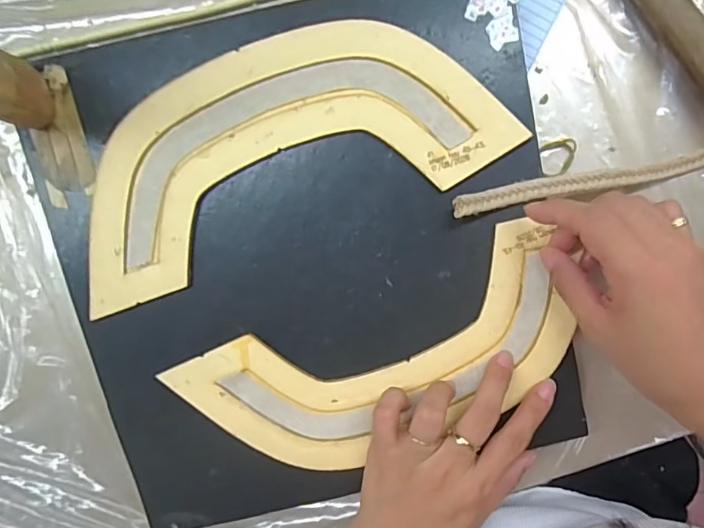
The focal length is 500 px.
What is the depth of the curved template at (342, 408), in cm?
32.2
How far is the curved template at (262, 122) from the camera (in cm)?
30.2
